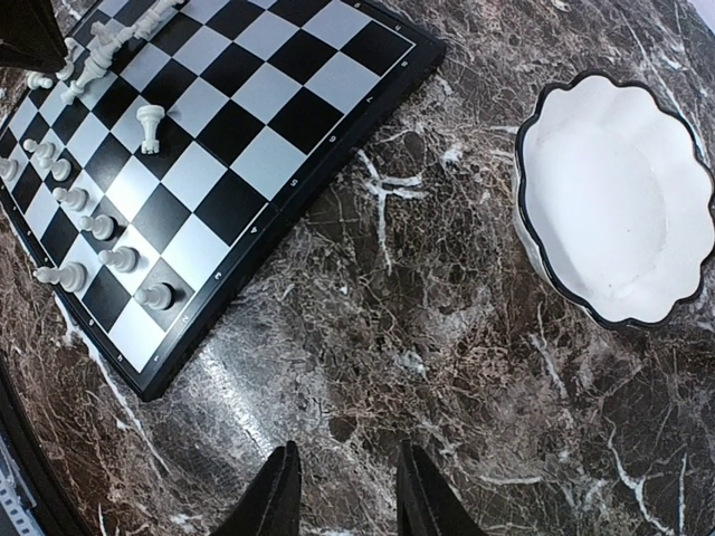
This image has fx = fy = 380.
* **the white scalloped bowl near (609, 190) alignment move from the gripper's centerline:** Right: 158 mm / up: 47 mm
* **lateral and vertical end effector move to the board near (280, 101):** Left: 39 mm / up: 86 mm
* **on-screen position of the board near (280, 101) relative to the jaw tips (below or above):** Above
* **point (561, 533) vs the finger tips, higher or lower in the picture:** Lower
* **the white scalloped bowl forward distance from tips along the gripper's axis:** 132 mm
